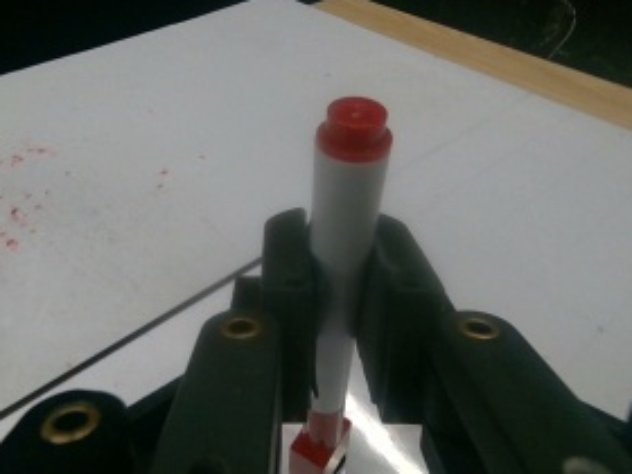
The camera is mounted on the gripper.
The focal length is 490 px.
From where this photo was taken, how far away is the glossy small whiteboard located at (95,364)? In mm, please. Roughly is fine. Tell me briefly. Roughly 174 mm from the viewpoint.
Tell me how much more distant point (48,206) is than point (344,136). In mm, please. Roughly is fine. Tell me briefly. By about 170 mm.
depth of point (405,337)
In mm, please. Roughly is fine. Answer in a sentence. Point (405,337) sits about 77 mm away.
Going by depth from the camera, is point (508,287) the nearer one relative to point (102,366)? No
depth of point (445,55)
In mm, please. Roughly is fine. Answer in a sentence. Point (445,55) sits about 417 mm away.
please estimate depth for point (292,393)
In mm, please. Roughly is fine. Answer in a sentence. That's 79 mm.
How far is point (445,55) located from the glossy small whiteboard located at (95,364)? In mm, please. Roughly is fine. Tell me briefly. Close to 366 mm.
